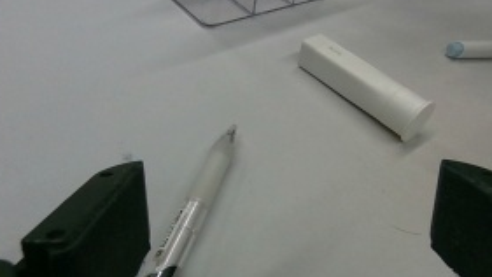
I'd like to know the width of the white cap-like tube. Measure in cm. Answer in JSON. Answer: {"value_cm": 2.4}
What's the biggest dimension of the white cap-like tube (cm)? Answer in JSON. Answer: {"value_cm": 8.9}
